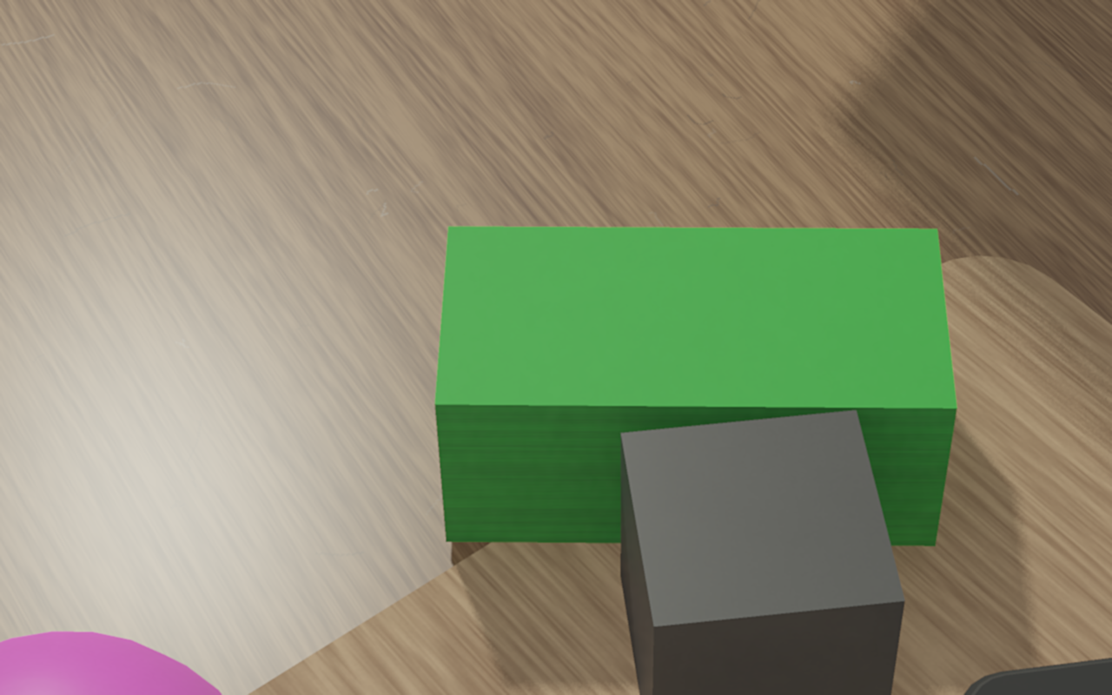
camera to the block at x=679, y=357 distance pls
431 millimetres.
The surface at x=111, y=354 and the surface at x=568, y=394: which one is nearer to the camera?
The surface at x=568, y=394.
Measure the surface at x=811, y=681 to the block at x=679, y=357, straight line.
62 millimetres.
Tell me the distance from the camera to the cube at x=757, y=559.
399 millimetres.
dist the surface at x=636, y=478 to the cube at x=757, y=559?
26 millimetres.
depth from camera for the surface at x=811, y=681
407 millimetres.
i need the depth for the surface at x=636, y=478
411 millimetres.
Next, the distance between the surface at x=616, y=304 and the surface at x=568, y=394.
23 millimetres.
